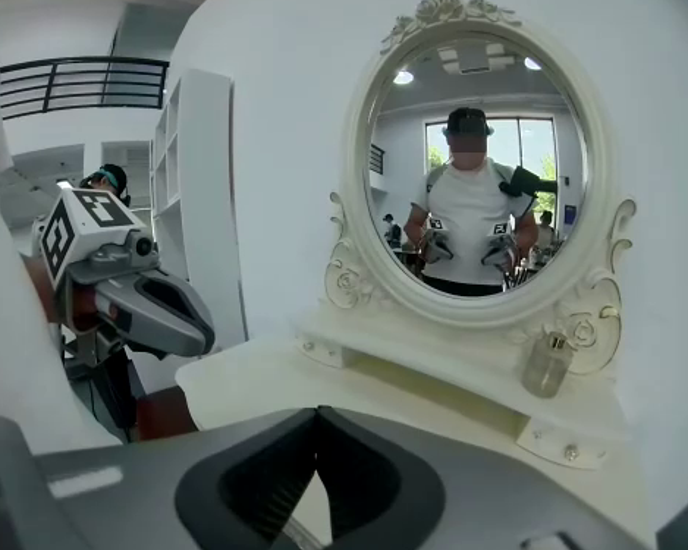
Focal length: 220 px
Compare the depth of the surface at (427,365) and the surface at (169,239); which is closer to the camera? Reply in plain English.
It's the surface at (427,365).
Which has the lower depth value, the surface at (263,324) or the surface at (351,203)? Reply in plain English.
Should be the surface at (351,203).
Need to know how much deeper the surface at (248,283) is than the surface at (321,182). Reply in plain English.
The surface at (248,283) is 39.4 cm farther back.
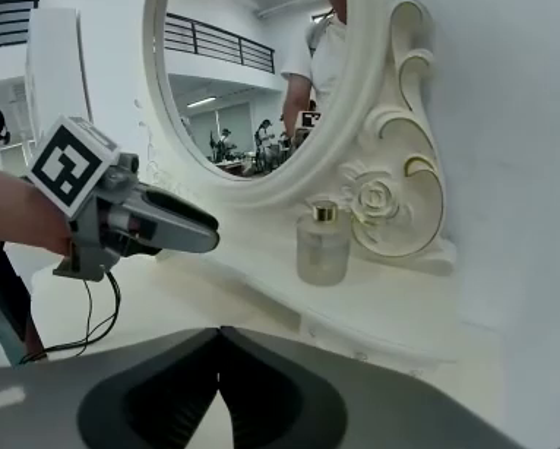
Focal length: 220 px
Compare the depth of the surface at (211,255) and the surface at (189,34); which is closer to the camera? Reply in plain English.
It's the surface at (211,255).
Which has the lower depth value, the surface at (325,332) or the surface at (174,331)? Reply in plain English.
Should be the surface at (325,332).
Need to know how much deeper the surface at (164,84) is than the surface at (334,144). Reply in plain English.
The surface at (164,84) is 17.1 cm farther back.
